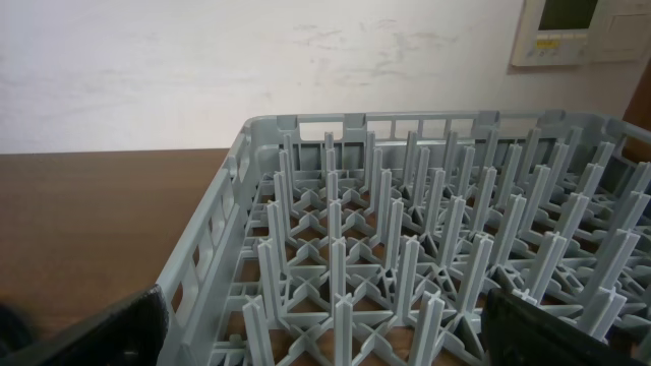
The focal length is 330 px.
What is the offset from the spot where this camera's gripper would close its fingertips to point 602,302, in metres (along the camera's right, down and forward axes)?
(0.173, 0.040, 0.107)

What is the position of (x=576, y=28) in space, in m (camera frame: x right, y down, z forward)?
(0.418, -0.252, 0.538)

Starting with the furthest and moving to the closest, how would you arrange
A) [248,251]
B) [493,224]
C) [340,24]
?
[340,24] → [493,224] → [248,251]

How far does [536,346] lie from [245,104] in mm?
586

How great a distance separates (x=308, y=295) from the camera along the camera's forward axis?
0.301 meters

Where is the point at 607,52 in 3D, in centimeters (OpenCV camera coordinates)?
(48.8, -22.2, 55.9)

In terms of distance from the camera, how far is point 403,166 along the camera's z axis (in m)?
0.499

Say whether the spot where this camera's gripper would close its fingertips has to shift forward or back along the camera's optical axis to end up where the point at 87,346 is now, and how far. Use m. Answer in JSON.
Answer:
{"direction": "back", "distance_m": 0.030}

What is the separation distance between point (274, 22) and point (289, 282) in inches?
16.60

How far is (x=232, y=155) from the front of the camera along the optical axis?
35.7cm

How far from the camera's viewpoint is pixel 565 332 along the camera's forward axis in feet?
0.216

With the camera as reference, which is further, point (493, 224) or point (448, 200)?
point (448, 200)

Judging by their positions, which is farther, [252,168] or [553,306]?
[252,168]

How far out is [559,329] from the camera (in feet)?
0.219

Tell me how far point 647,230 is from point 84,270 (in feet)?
2.063

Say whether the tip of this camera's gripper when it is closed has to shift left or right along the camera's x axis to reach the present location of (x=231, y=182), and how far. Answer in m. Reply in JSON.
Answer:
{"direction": "left", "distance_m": 0.094}

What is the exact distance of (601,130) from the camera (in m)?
0.461

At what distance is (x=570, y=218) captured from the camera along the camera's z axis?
29.6 centimetres

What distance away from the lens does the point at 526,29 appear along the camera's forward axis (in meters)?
0.537

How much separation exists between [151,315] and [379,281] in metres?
0.253

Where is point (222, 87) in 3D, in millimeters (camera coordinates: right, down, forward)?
(-178, -166, 583)

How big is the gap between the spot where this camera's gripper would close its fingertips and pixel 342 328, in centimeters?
13.9

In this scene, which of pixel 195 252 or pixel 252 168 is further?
pixel 252 168

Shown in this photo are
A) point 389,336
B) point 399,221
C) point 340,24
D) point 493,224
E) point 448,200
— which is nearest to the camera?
point 389,336

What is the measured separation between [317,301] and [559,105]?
602 millimetres

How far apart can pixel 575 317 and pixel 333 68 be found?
47.1cm

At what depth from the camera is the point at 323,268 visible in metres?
0.323
